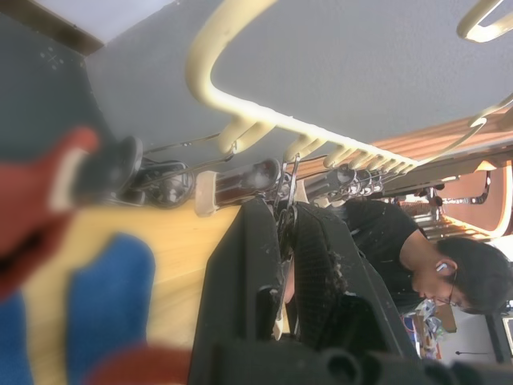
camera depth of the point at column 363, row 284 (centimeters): 6.4
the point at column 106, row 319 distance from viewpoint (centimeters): 28.7
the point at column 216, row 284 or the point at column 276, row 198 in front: point at column 216, row 284
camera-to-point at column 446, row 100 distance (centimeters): 47.8
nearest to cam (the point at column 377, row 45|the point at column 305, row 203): point at column 305, row 203
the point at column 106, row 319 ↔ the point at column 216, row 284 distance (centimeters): 27.6
